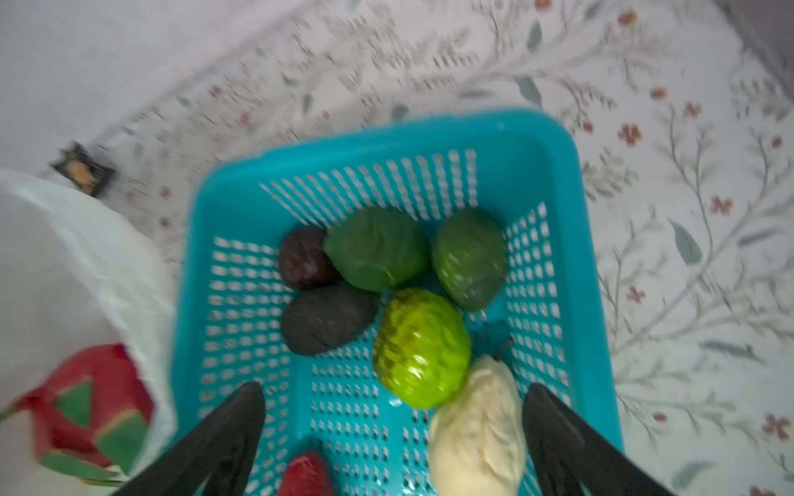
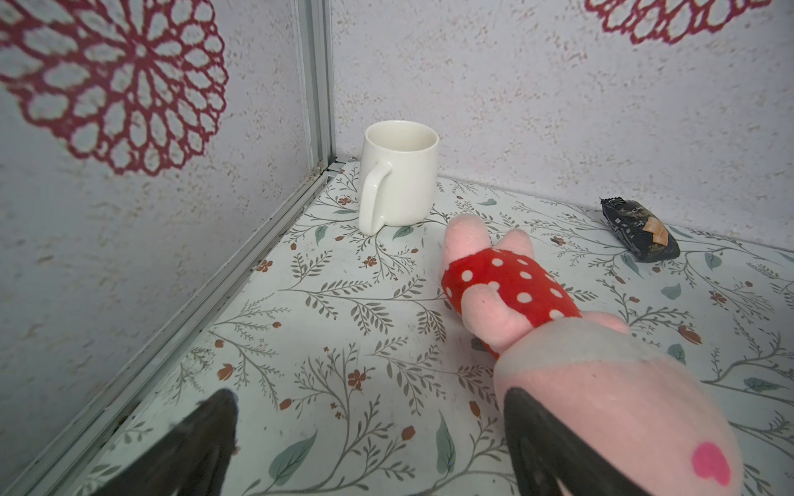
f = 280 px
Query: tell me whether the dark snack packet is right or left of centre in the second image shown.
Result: Right
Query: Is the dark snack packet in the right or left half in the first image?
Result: Left
